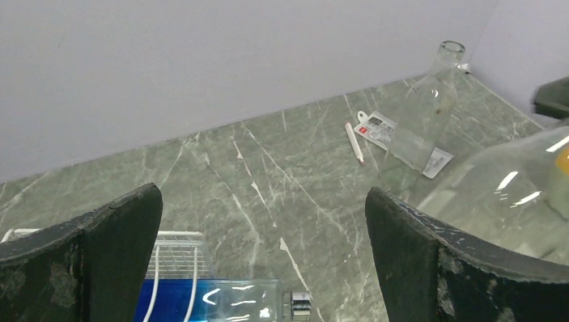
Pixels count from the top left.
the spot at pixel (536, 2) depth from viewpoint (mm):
714
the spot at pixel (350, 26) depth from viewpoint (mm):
664
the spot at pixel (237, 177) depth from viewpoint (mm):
603
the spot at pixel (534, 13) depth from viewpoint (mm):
722
